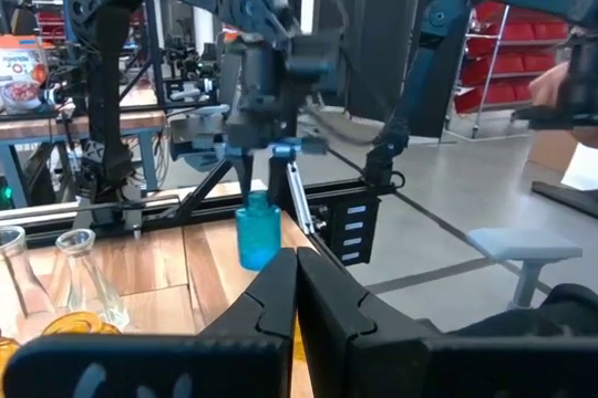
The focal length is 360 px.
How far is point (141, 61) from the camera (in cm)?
183.2
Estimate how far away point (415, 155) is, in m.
3.79
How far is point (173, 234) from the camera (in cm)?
69.6
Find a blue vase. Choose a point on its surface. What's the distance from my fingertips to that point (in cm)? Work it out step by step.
Where the fingertips would meet: at (299, 264), depth ≈ 11.0 cm
Blue vase: at (257, 216), depth ≈ 58.8 cm
Forward = object depth − fingertip depth = 58.8 − 11.0 = 47.8 cm
Right of the fingertips ≈ -2.4 cm
Down from the fingertips ≈ 0.4 cm
Total distance = √(forward² + right² + down²) = √(47.8² + (-2.4)² + 0.4²) = 47.9 cm
